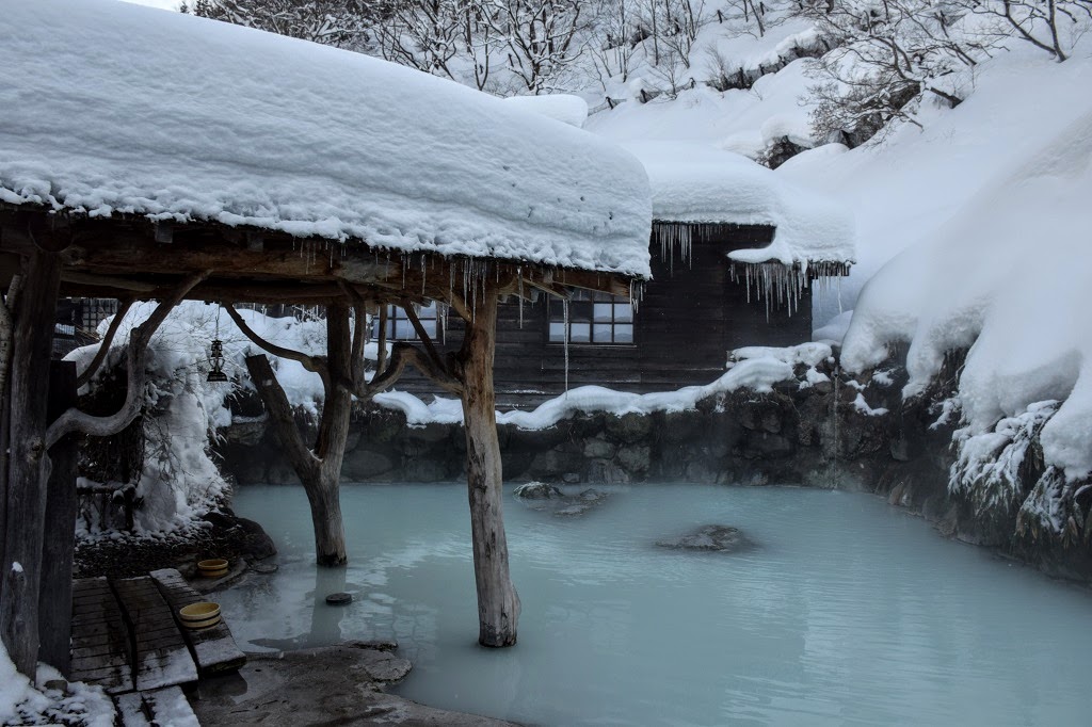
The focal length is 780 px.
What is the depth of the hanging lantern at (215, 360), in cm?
639.5
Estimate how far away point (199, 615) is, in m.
4.242
